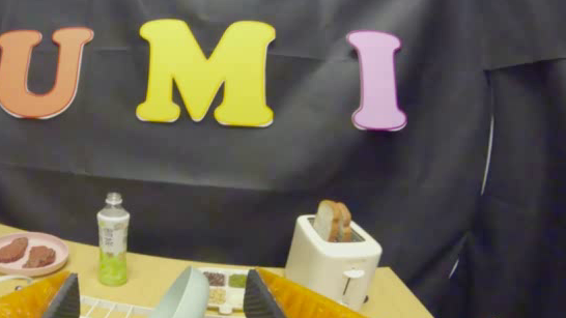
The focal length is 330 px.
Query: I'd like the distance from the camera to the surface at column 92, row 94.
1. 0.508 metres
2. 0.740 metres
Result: 2.
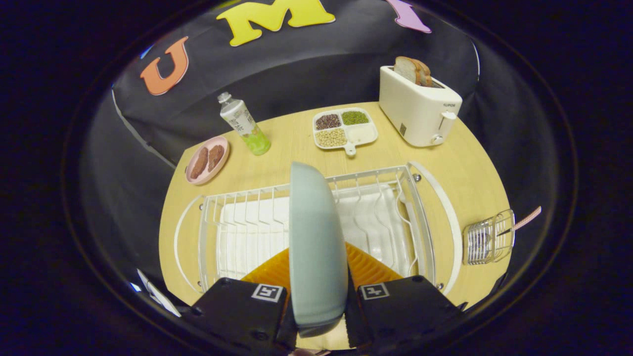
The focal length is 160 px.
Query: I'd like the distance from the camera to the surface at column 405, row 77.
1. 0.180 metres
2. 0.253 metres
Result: 2.
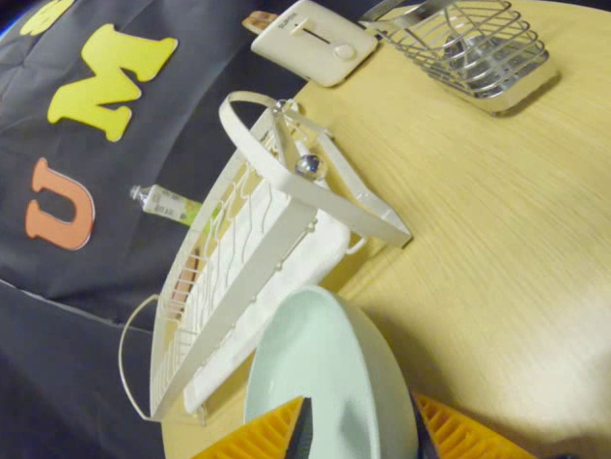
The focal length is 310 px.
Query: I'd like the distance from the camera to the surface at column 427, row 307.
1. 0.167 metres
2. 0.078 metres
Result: 1.
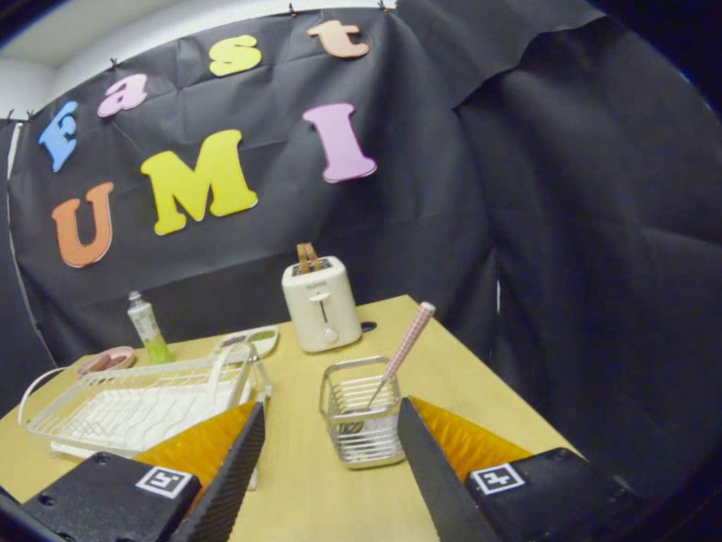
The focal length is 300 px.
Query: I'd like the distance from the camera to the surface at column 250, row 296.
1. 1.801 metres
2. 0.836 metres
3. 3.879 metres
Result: 2.
